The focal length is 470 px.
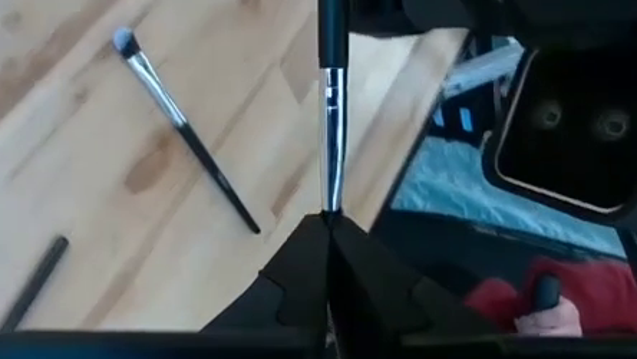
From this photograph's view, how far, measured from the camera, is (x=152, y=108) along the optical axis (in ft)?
0.691

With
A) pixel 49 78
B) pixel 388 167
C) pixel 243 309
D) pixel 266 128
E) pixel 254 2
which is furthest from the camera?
pixel 388 167

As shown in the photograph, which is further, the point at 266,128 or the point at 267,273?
the point at 266,128

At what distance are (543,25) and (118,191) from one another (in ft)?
0.588

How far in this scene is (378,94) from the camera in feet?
1.304

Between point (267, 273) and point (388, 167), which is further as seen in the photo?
point (388, 167)

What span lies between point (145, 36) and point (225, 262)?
0.144m

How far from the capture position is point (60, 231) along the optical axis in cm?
18.8

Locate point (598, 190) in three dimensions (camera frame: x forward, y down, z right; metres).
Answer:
(0.120, 0.003, 0.070)

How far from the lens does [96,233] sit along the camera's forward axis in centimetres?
20.3

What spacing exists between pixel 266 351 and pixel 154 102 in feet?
0.645

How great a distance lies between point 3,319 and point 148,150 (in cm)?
9.1

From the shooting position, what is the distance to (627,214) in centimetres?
11.4

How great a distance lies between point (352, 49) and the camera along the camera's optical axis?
34.6cm

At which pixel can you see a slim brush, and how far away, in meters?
(330, 56), 0.091 meters

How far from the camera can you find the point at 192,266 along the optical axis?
0.261 m

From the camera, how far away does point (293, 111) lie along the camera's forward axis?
30.3 cm

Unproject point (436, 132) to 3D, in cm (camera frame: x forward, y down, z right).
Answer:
(74.7, -7.5, 18.6)
